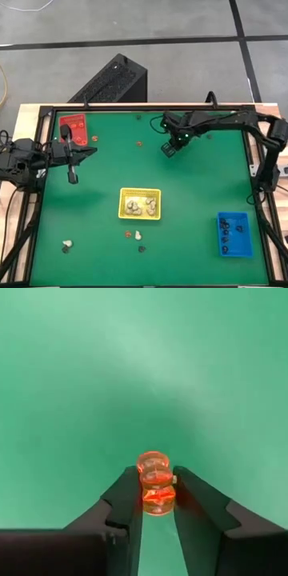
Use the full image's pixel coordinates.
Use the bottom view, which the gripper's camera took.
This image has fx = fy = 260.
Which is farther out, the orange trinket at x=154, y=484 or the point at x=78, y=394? The point at x=78, y=394
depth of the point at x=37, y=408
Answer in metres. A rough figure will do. 0.14 m
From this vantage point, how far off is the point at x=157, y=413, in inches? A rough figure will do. 5 in
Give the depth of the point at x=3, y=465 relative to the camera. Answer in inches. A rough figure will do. 6 in
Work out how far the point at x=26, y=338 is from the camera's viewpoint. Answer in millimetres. 137 mm
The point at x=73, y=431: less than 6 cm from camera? No
